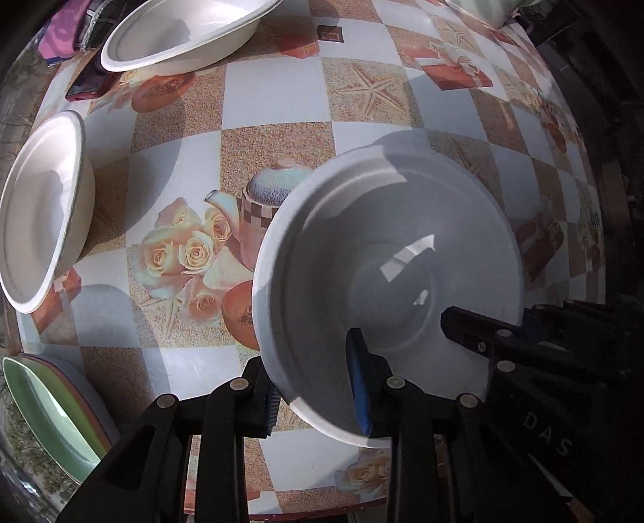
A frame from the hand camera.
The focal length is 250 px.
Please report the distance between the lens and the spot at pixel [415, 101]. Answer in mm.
139 millimeters
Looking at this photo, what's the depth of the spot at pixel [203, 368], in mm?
131 millimeters
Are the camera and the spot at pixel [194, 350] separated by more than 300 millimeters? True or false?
false
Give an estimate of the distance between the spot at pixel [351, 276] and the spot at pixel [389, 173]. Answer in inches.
2.4 inches
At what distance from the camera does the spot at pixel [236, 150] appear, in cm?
12.7 centimeters
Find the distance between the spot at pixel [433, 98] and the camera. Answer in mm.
141 millimeters
